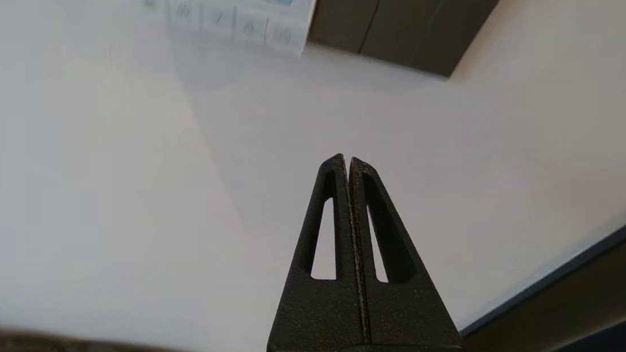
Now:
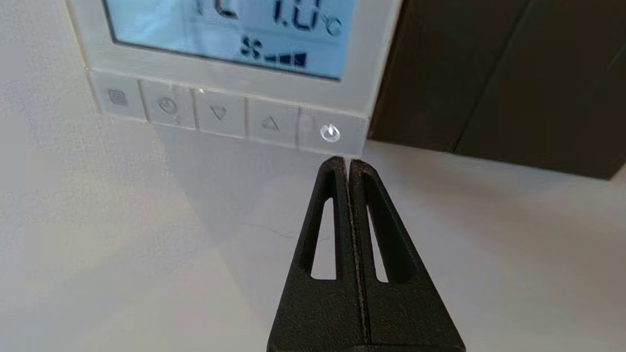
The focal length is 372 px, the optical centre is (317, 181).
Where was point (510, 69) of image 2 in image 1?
[387, 2]
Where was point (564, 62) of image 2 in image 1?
[414, 0]
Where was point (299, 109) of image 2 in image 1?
[267, 19]
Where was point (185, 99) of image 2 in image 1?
[196, 7]
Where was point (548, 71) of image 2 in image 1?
[407, 5]
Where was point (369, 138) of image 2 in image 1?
[307, 40]
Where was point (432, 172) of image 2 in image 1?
[349, 69]
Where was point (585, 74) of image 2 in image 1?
[426, 8]
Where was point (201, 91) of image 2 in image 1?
[207, 2]
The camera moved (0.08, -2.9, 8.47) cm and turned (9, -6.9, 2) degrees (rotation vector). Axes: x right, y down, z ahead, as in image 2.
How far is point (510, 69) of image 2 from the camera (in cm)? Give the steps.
Same point in image 1: (387, 2)
Lens distortion: small
With the camera's turn undone = (387, 2) rotated by (-9, 6.9, -2) degrees = (424, 63)
Parallax in x = 424 - 510 = -86 px
Pixels from centre = 424 - 317 = 107 px
Depth = (focal length * move right - pixels from centre * move ahead) / parallax = (372 * 0.08 - 107 * 8.47) / (-86) = (29.76 - 906.29) / (-86) = -876.53 / (-86) = 10.2 cm
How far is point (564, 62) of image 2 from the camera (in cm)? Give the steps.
Same point in image 1: (414, 0)
Lens distortion: small
With the camera's turn undone = (414, 0) rotated by (-9, 6.9, -2) degrees = (451, 59)
Parallax in x = 451 - 564 = -113 px
Pixels from centre = 451 - 317 = 134 px
Depth = (focal length * move right - pixels from centre * move ahead) / parallax = (372 * 0.08 - 134 * 8.47) / (-113) = (29.76 - 1134.98) / (-113) = -1105.22 / (-113) = 9.8 cm
